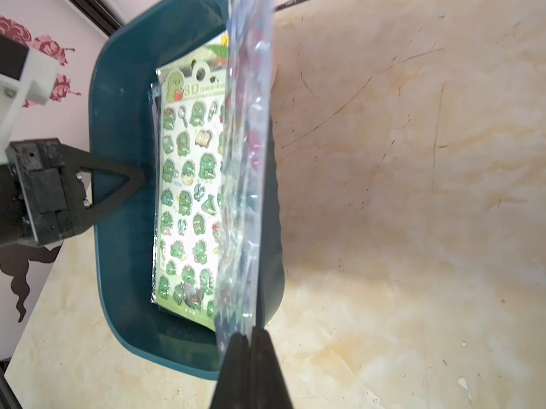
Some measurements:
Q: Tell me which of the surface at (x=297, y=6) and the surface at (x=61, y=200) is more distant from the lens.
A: Comparing the surface at (x=297, y=6) with the surface at (x=61, y=200), the object at greater depth is the surface at (x=297, y=6).
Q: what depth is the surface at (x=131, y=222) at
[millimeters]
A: The photo places the surface at (x=131, y=222) at a depth of 243 mm.
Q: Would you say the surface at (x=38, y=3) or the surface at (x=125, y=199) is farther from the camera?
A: Depth comparison of the surface at (x=38, y=3) and the surface at (x=125, y=199): the farther is the surface at (x=38, y=3).
